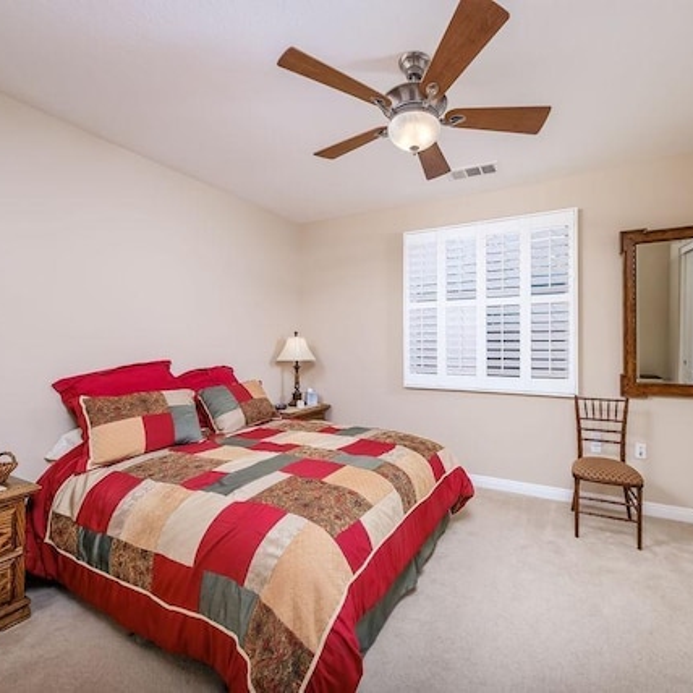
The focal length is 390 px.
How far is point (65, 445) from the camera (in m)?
2.295
